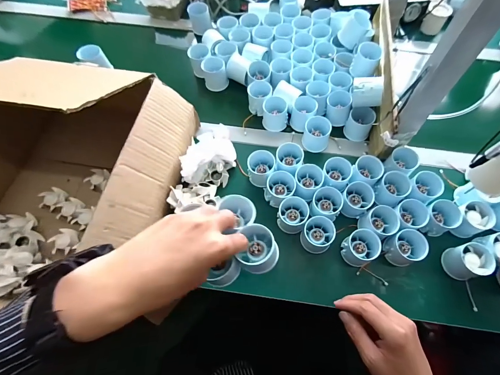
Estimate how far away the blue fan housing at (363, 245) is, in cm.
43.6
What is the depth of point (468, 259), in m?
0.398
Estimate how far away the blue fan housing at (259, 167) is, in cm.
49.0
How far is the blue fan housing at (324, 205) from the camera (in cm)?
45.3
